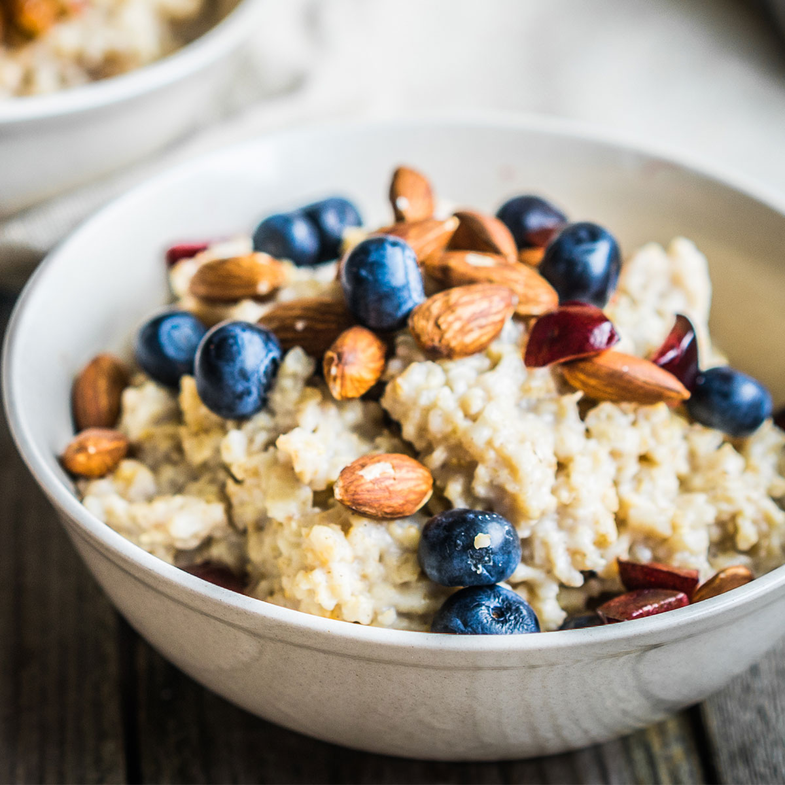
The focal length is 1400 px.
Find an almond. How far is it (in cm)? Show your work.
Location: (494, 273)
Endpoints: (428, 258), (558, 298)
Apparent span = sqrt((558 - 428)^2 + (298 - 258)^2) = 136 px
True span: about 2.2 cm
Depth = focal length * true span / apparent span = 1400 * 2.2 / 136 = 22.6 cm
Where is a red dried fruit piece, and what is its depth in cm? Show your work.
Location: (641, 604)
Endpoints: (597, 612), (687, 596)
Apparent span = sqrt((687 - 597)^2 + (612 - 596)^2) = 91 px
True span: about 1.3 cm
Depth = focal length * true span / apparent span = 1400 * 1.3 / 91 = 20.0 cm
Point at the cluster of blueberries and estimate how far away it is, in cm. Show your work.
Location: (477, 572)
Endpoints: (449, 509), (499, 633)
Apparent span = sqrt((499 - 449)^2 + (633 - 509)^2) = 134 px
True span: about 1.9 cm
Depth = focal length * true span / apparent span = 1400 * 1.9 / 134 = 19.9 cm
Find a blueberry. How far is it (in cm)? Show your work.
Location: (485, 613)
Endpoints: (436, 613), (535, 615)
Apparent span = sqrt((535 - 436)^2 + (615 - 613)^2) = 99 px
True span: about 1.4 cm
Depth = focal length * true span / apparent span = 1400 * 1.4 / 99 = 19.8 cm
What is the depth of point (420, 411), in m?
0.215
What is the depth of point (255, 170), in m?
0.282
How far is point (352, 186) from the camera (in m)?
0.289
